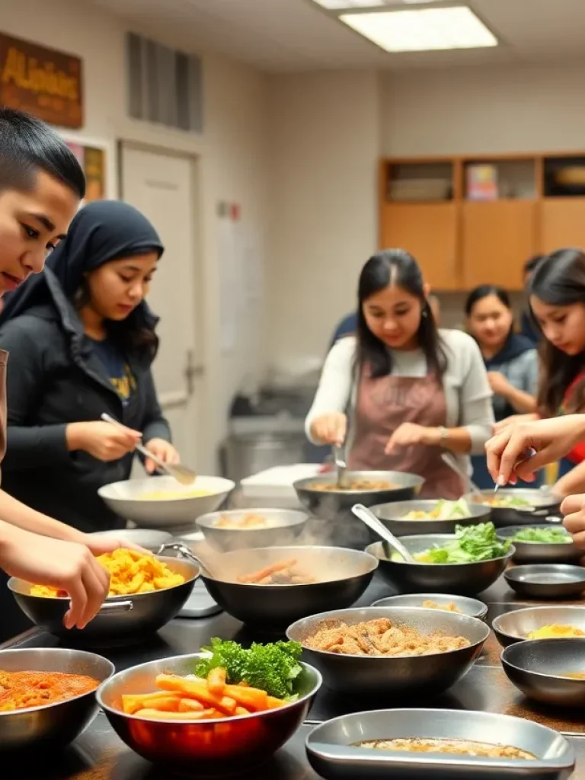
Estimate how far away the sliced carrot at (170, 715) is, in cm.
124.1
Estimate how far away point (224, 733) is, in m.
1.212
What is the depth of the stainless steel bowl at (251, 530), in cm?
219.7
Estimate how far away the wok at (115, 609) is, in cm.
169.4
